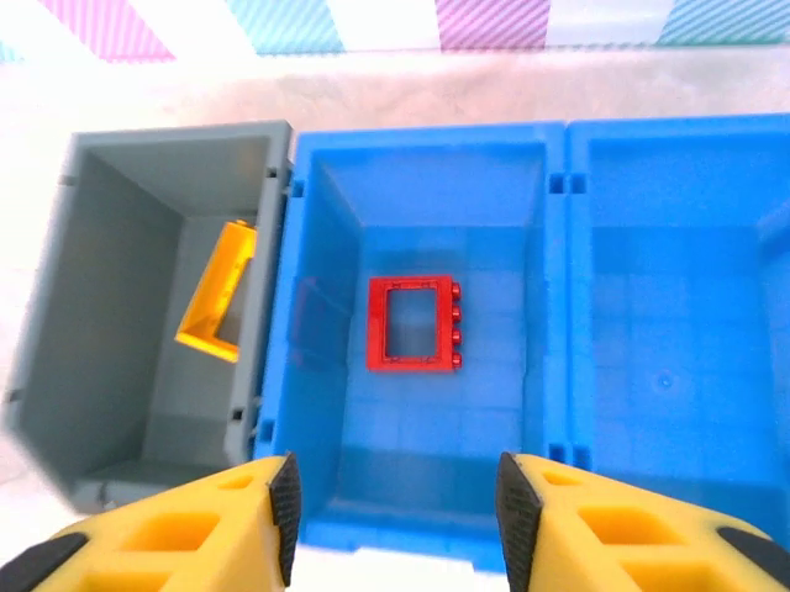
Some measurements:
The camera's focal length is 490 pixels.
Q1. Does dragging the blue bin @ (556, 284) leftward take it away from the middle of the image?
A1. No

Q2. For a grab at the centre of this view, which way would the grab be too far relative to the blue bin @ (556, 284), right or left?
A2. Left

